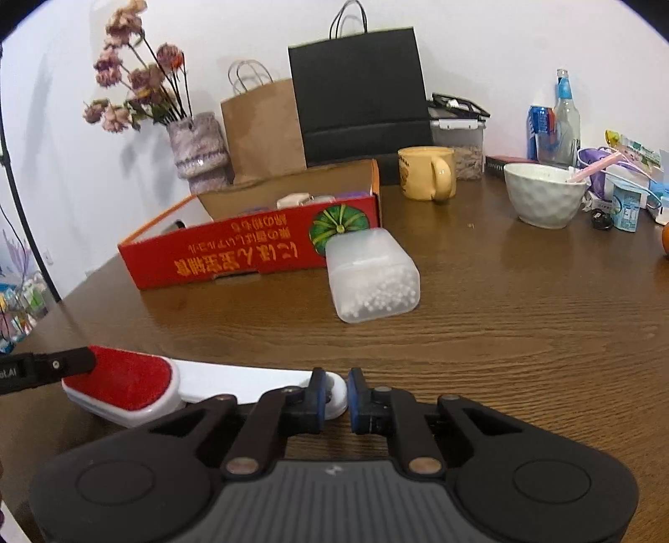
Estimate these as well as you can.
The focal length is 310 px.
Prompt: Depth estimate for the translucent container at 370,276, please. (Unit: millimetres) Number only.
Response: 218

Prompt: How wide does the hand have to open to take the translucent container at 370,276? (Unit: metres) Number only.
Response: 0.064

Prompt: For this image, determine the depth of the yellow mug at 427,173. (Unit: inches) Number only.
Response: 17.2

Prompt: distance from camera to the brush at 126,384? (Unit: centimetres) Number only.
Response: 15.8

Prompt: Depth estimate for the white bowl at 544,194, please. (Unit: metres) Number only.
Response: 0.290

